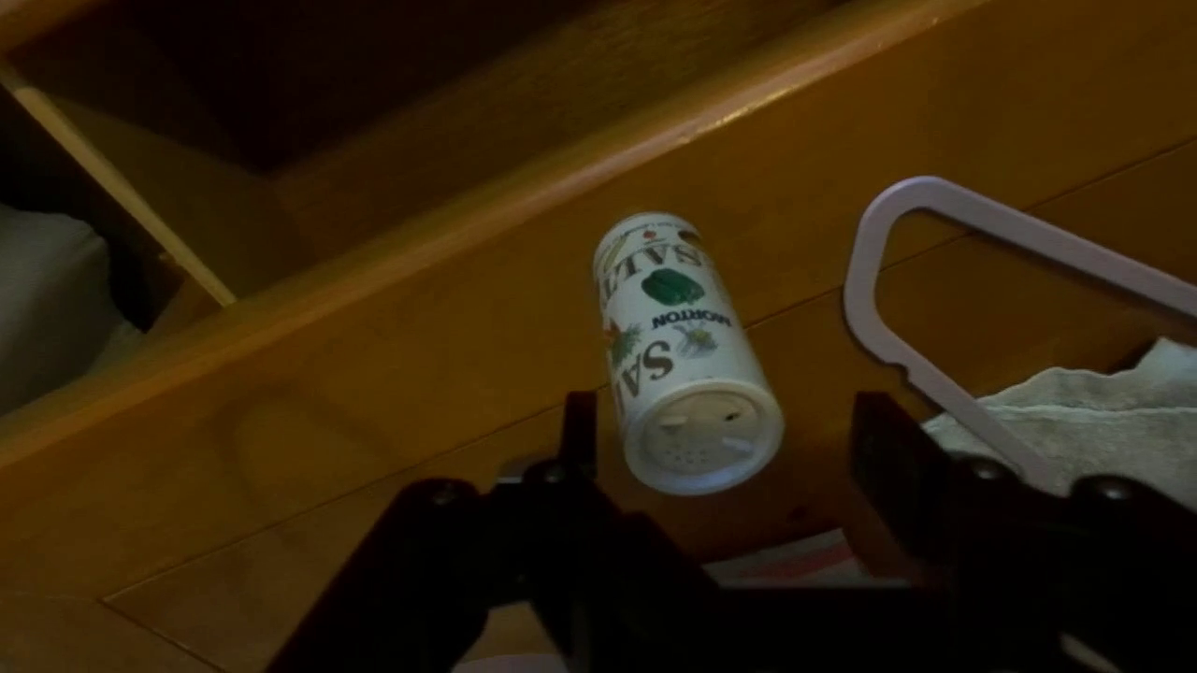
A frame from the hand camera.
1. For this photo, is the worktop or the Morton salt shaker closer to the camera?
Should be the Morton salt shaker.
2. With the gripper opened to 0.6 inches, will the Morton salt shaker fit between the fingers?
No
